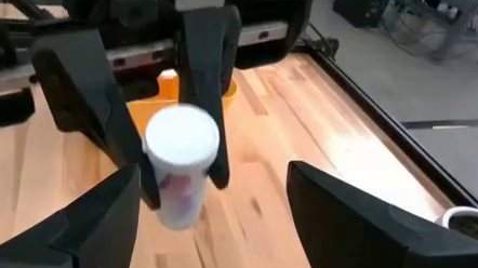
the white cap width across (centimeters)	2.6
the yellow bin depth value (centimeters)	41.1
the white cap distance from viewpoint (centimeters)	12.4
